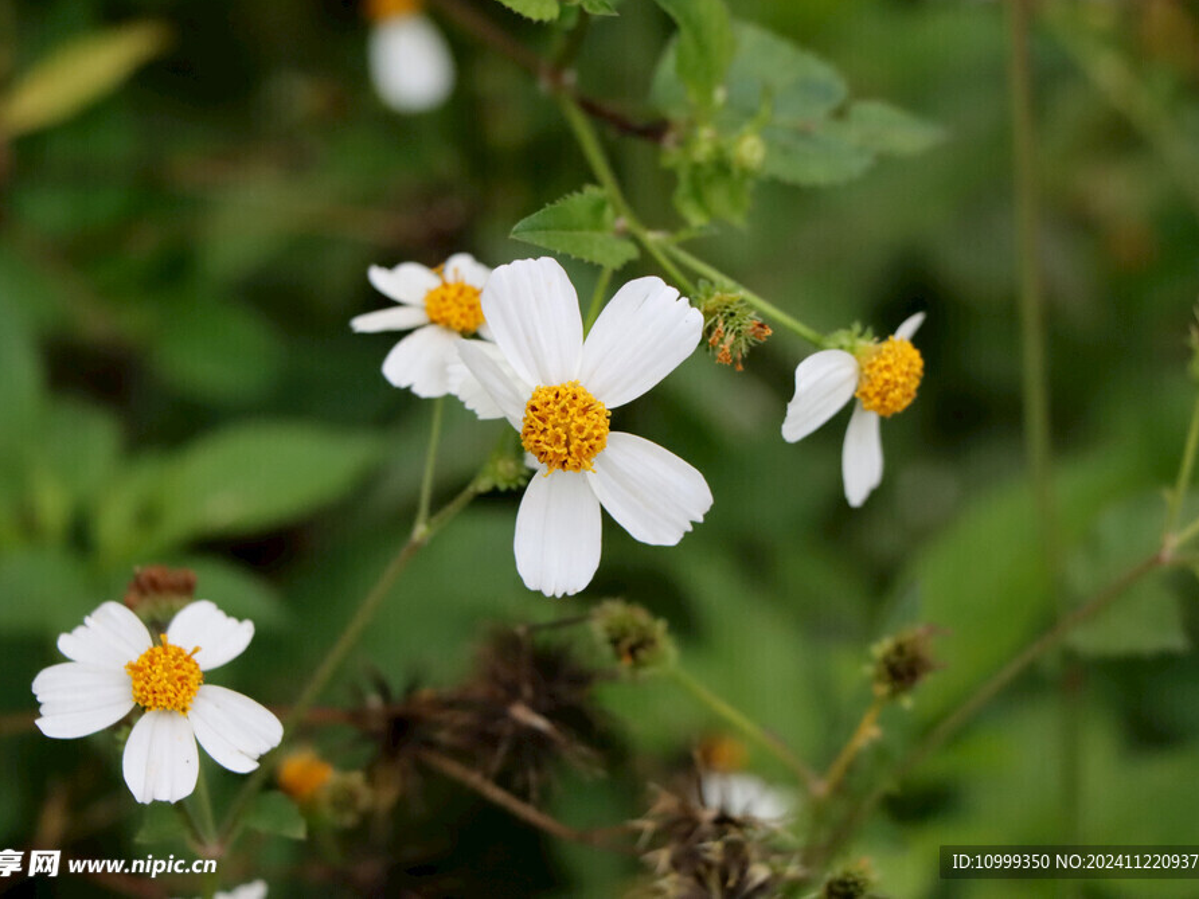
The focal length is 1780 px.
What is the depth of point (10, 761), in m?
0.257
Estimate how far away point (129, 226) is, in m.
0.312
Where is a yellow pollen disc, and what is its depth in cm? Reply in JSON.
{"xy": [565, 427], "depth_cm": 18.4}
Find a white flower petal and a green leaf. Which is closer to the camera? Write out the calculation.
White flower petal: pixel (637, 340), depth ≈ 18.5 cm
Green leaf: pixel (258, 477), depth ≈ 26.5 cm
Depths: 18.5 < 26.5
Answer: white flower petal
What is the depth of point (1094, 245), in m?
0.379
